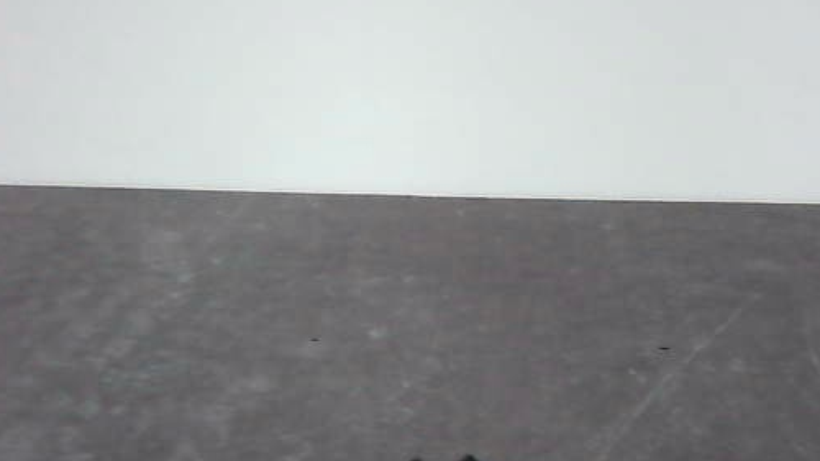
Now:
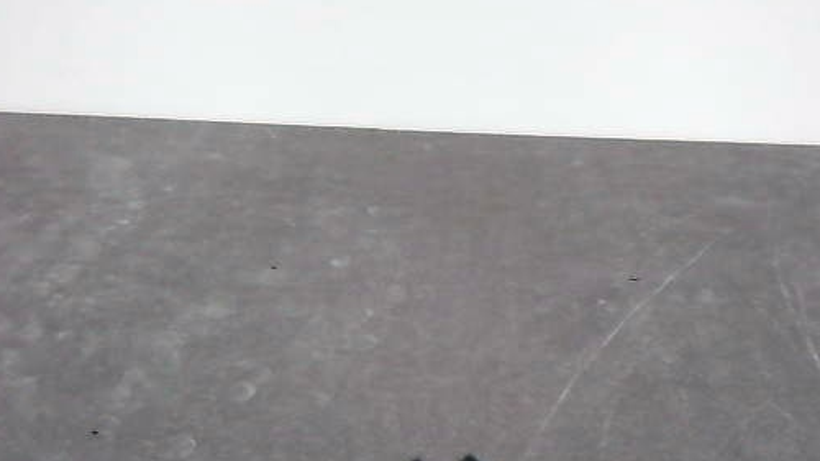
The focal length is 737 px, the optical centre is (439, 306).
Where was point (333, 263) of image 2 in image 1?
[371, 334]
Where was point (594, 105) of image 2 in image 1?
[622, 170]
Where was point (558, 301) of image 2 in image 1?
[588, 371]
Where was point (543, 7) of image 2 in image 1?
[571, 80]
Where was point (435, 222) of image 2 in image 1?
[468, 290]
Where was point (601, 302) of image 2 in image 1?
[631, 372]
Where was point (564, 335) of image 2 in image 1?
[595, 407]
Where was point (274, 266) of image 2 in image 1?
[315, 338]
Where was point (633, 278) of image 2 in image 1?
[663, 346]
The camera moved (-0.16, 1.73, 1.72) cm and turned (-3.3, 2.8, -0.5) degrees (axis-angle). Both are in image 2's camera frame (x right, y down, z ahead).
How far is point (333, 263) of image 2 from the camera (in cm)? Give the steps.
Same point in image 1: (371, 334)
Lens distortion: small
Without the rotation = (371, 334) rotated by (3.3, -2.8, 0.5) degrees = (334, 291)
Parallax in y = 291 - 263 = 28 px
Pixels from centre = 291 - 306 = -15 px
Depth = (focal length · move down - pixels from centre · move ahead) / parallax = (737 · 1.73 - (-15) · 1.72) / 28 = (1275.01 - (-25.8)) / 28 = 1300.81 / 28 = 46.5 cm
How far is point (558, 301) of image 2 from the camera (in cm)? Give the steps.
Same point in image 1: (588, 371)
Lens distortion: small
Without the rotation = (588, 371) rotated by (3.3, -2.8, 0.5) degrees = (550, 329)
Parallax in y = 329 - 301 = 28 px
Pixels from centre = 329 - 306 = 23 px
Depth = (focal length · move down - pixels from centre · move ahead) / parallax = (737 · 1.73 - 23 · 1.72) / 28 = (1275.01 - 39.56) / 28 = 1235.45 / 28 = 44.1 cm
